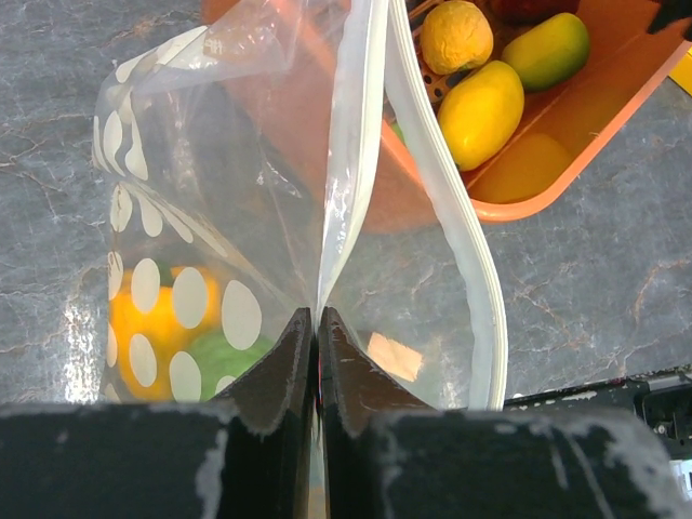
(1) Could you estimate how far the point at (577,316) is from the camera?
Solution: about 48.9 cm
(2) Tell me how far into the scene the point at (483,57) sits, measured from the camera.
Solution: about 40.5 cm
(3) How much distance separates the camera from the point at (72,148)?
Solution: about 32.5 cm
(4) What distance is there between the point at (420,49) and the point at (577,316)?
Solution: about 30.8 cm
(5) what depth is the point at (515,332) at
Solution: about 45.6 cm
